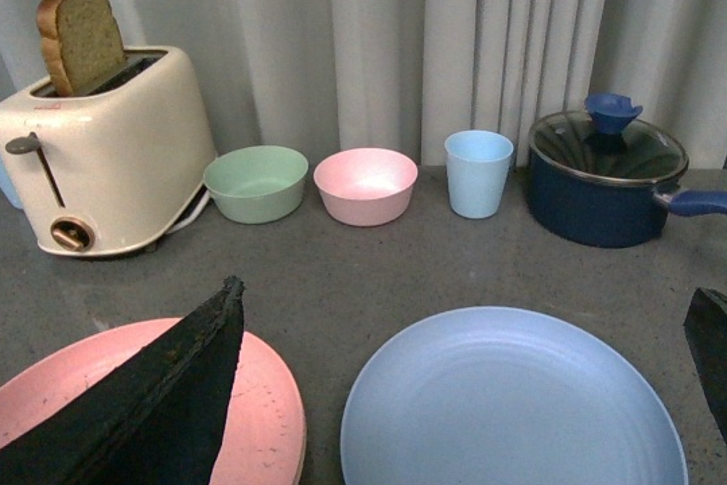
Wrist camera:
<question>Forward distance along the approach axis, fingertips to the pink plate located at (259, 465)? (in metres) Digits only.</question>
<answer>0.13</answer>
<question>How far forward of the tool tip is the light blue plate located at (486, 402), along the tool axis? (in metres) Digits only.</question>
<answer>0.19</answer>
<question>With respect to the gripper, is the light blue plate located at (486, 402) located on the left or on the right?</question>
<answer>right</answer>
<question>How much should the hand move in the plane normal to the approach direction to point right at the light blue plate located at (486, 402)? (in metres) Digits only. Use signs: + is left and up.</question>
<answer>(-0.04, -0.27)</answer>
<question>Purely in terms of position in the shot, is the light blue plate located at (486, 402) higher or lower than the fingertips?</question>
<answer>lower</answer>
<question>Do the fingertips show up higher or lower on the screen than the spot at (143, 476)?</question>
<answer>higher</answer>
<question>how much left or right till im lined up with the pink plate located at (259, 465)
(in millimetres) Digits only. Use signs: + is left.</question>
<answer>111</answer>
